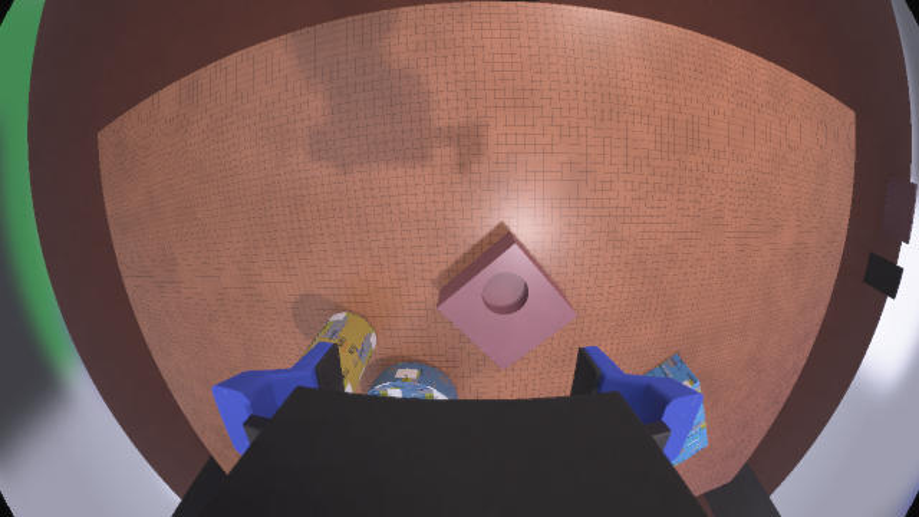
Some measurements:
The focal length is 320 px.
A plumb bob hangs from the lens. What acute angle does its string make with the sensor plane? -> 71 degrees
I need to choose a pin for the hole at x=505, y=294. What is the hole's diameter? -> 1.8 in
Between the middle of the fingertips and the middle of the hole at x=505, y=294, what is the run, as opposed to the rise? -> 2.6 in
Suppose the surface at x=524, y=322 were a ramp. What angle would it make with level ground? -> 0 degrees
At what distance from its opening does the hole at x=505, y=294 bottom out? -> 0.5 in
